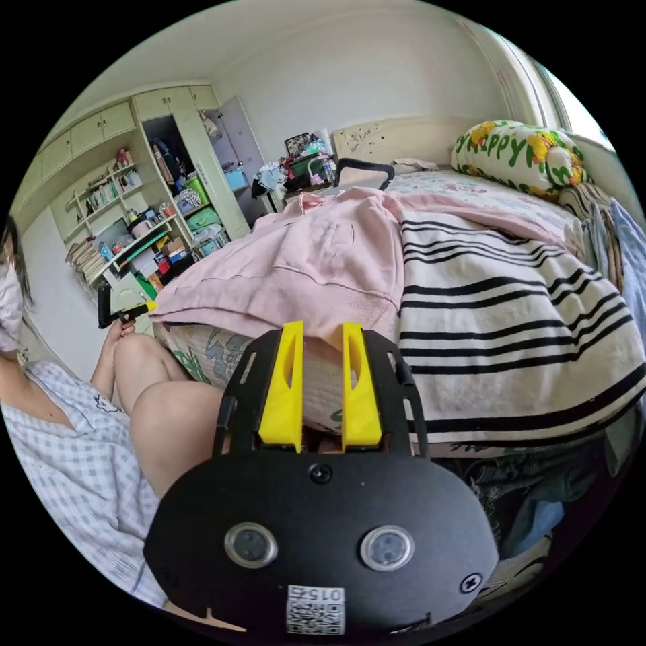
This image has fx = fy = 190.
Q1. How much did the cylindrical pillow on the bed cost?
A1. I can't tell what the pillow cost from the photo.

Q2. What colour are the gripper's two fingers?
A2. The gripper's two fingers are yellow.

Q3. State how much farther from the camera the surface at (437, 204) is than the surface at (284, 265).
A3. The surface at (437, 204) sits 98 millimetres further back.

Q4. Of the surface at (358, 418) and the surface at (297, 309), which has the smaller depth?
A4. The surface at (358, 418) is closer.

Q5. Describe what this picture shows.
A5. A fisheye view of a bedroom shows a gripper facing a bed with clothes laid out on it, a person in a checked outfit sitting at the left, and full shelves and an open wardrobe in the background.

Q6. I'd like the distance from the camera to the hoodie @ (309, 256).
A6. I'd estimate 298 millimetres.

